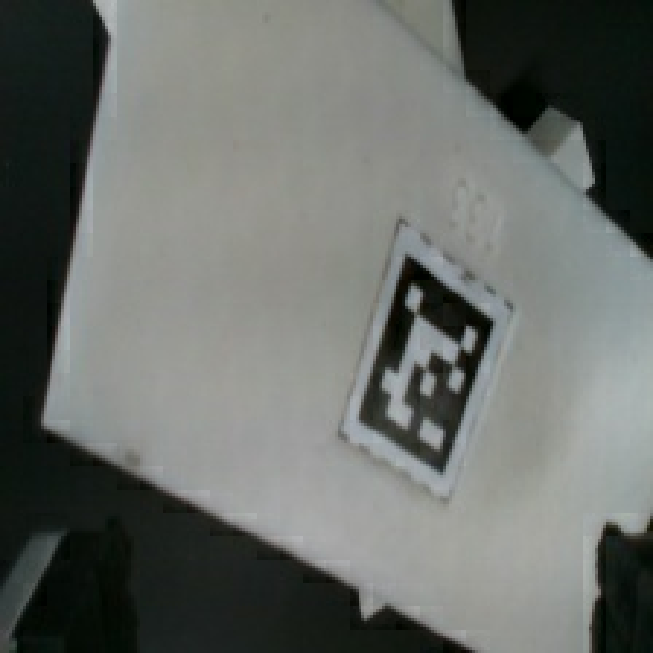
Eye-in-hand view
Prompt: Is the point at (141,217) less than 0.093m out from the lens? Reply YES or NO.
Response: YES.

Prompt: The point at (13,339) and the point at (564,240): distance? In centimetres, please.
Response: I get 27.3cm.

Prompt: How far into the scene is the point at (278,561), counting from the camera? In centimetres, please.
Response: It's about 30.2cm away.

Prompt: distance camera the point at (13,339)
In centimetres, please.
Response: Somewhere near 25.2cm.

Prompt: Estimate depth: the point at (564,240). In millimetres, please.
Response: I'd estimate 85mm.

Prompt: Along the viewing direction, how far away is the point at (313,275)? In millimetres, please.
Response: Roughly 78mm.

